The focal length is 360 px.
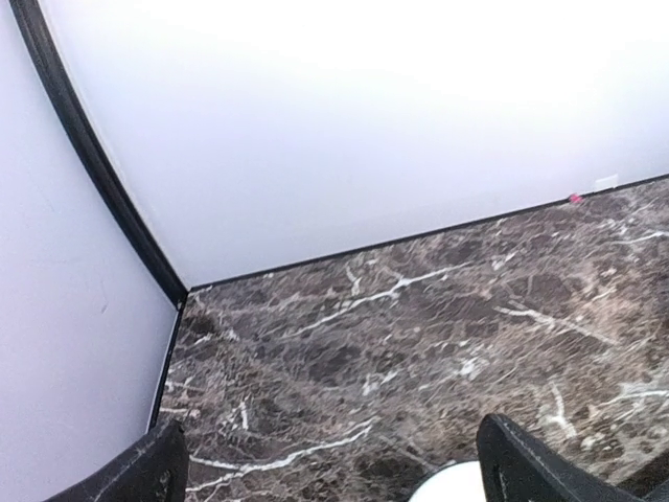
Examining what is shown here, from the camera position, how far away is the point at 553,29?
1.253ft

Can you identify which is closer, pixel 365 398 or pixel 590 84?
pixel 365 398

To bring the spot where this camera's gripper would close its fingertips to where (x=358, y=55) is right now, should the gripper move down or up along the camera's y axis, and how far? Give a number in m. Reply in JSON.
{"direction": "up", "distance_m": 0.309}

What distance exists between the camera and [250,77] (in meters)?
0.429

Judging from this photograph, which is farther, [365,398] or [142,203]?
[142,203]

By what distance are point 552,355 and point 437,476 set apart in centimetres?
21.0

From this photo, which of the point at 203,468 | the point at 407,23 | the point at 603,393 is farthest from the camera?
the point at 407,23

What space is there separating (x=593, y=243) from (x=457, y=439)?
369 mm

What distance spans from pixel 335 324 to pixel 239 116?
1.021 feet

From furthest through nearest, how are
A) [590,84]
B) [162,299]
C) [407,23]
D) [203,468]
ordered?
1. [162,299]
2. [590,84]
3. [407,23]
4. [203,468]

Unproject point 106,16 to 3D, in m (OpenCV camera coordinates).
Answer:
(-0.298, -0.320, 0.349)

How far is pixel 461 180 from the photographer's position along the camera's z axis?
53.3 cm

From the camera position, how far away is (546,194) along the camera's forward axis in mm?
552

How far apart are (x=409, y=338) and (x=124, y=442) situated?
0.410 m

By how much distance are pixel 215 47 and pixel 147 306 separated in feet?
1.396

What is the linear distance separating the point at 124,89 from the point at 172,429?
1.638 ft

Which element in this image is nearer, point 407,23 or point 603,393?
point 603,393

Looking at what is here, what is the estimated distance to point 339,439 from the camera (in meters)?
0.345

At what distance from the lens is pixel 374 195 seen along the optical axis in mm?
543

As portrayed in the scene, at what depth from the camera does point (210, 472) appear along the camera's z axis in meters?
0.340

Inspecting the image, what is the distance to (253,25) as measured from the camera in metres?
0.386

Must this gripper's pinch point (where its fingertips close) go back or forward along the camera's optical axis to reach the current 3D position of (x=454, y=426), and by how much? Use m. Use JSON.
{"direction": "forward", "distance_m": 0.229}

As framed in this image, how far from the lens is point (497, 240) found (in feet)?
1.670

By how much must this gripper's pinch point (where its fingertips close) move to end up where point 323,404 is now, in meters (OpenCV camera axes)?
(-0.005, 0.118, 0.290)

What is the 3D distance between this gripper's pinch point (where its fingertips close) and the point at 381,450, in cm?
27.9

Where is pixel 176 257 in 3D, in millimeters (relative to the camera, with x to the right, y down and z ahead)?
(-266, 10, 603)

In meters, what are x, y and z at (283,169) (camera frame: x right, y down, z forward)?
(-0.061, -0.120, 0.512)
